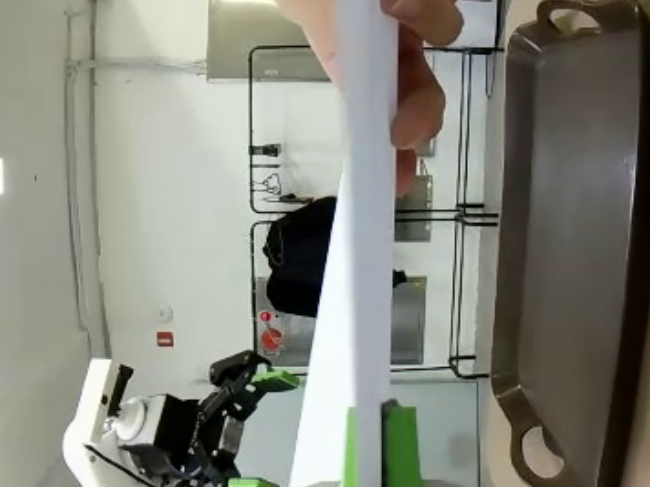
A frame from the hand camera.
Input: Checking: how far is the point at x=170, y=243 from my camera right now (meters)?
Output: The depth is 4.41m.
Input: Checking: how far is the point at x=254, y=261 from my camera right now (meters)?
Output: The depth is 4.40m.
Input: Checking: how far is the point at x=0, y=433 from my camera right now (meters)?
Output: The depth is 2.96m.
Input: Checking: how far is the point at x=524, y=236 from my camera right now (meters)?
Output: The depth is 0.65m.
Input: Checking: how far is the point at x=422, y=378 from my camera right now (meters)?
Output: The depth is 4.50m.
